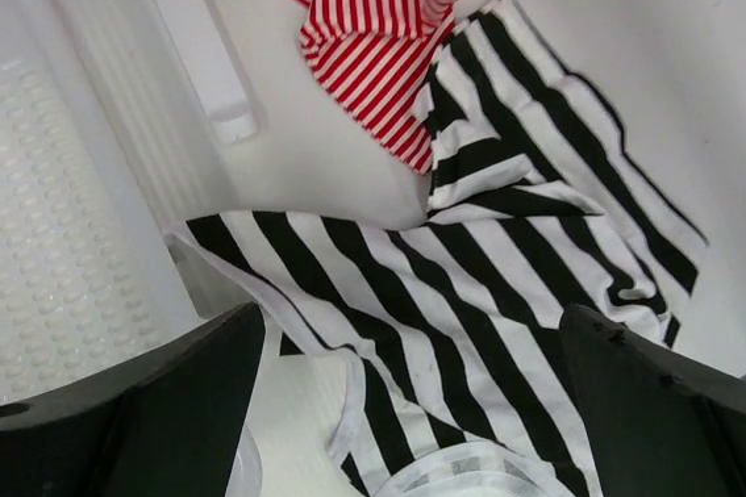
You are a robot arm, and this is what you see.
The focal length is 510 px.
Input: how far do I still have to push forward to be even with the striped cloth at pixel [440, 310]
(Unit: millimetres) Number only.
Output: 109
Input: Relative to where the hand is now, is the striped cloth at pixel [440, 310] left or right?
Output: right
